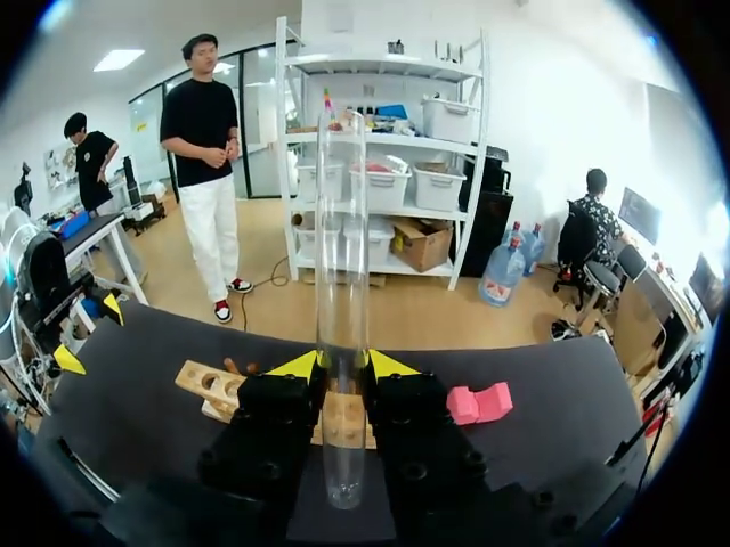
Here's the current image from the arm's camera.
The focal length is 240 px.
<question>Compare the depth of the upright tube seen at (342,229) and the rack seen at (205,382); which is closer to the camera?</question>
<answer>The upright tube.</answer>
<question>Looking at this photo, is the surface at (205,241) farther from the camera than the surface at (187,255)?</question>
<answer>Nope.</answer>
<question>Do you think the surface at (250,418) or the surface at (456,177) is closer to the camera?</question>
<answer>The surface at (250,418).</answer>
